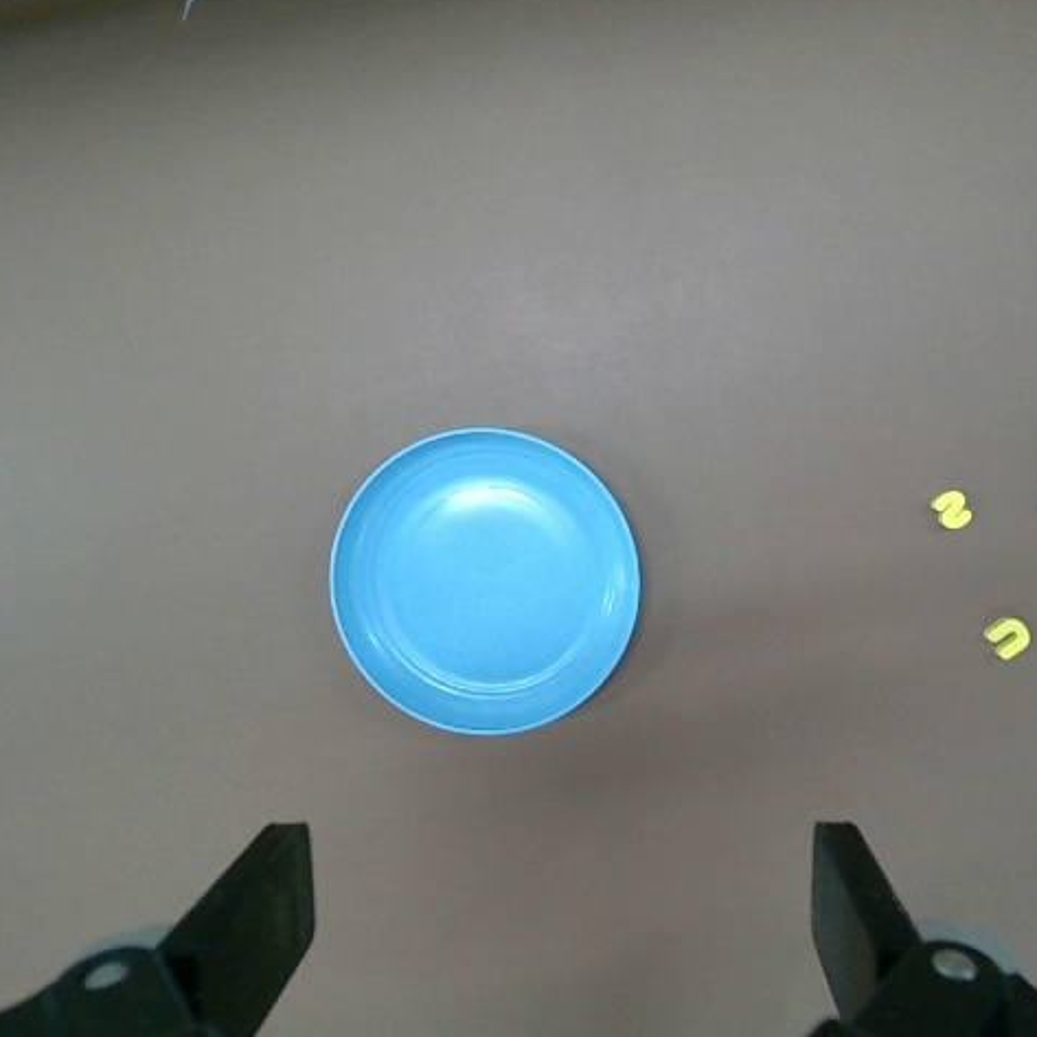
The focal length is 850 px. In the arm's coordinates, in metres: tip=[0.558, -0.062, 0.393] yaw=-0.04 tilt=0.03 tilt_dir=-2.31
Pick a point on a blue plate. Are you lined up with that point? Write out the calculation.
Blue plate: at (483, 566)
Spot straight below the gripper: (614, 550)
Offset right in the image ≈ -0.087 m
Offset up in the image ≈ -0.010 m
Image right, in the arm's axes = (cos(yaw), sin(yaw)) = (cos(-0.04), sin(-0.04)) = (0.999, -0.040)
Image up, in the arm's axes = (-sin(yaw), cos(yaw)) = (0.040, 0.999)
Move = offset right × image right + offset up × image up = -0.087 × (0.999, -0.040) + (-0.010) × (0.040, 0.999) = (-0.087, -0.007) m
Target = tip + move = (0.558, -0.062) + (-0.087, -0.007) = (0.471, -0.069) m
Distance to move = √((-0.087)² + (-0.007)²) = 0.087 m
Lined up (within 0.02 m)? 0.087 ≥ 0.02, so no
